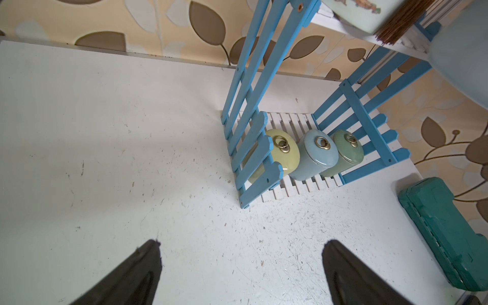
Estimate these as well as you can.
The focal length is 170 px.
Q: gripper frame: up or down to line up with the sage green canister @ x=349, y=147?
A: down
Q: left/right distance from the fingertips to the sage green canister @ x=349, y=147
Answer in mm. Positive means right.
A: 222
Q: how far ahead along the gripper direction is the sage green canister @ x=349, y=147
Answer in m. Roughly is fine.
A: 0.26
